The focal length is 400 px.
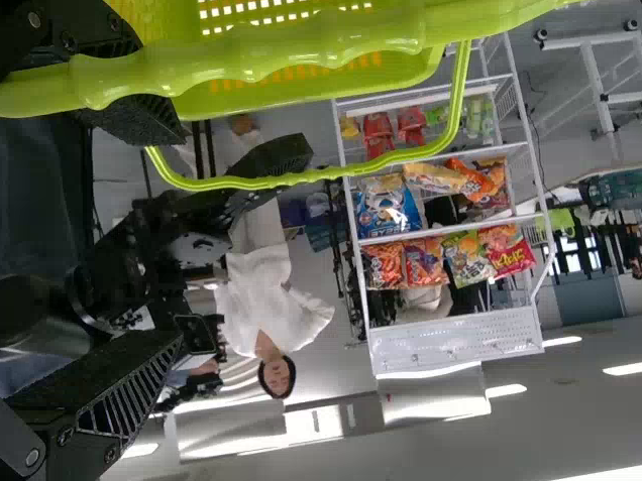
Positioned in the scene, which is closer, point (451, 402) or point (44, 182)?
point (44, 182)

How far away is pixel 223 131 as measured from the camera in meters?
2.446

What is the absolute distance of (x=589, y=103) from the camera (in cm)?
250.9

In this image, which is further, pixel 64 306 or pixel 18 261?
pixel 18 261

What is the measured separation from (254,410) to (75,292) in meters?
3.629

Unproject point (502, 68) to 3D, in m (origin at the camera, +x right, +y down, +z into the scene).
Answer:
(0.947, -0.904, 2.049)

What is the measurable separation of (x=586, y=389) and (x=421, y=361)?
4.340 m

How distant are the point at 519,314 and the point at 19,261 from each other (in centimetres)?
172.4

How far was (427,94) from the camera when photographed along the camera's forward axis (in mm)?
1597

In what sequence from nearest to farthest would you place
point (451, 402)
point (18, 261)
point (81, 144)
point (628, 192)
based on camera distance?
point (18, 261) → point (81, 144) → point (628, 192) → point (451, 402)

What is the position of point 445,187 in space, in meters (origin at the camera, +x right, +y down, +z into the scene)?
(0.480, -0.206, 1.524)

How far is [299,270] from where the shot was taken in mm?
4680

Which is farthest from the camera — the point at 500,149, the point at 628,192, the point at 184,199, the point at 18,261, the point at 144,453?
the point at 144,453

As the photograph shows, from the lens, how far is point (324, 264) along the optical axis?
182.41 inches

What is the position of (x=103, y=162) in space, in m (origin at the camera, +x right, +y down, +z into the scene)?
(-1.488, -0.533, 2.685)

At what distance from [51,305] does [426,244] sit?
4.609 ft

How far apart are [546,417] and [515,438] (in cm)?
58.9

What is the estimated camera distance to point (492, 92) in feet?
5.237

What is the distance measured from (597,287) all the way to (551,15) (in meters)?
8.667

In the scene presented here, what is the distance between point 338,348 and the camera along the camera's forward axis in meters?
4.094

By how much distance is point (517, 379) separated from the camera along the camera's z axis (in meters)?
5.460

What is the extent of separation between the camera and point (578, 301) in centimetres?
858.5
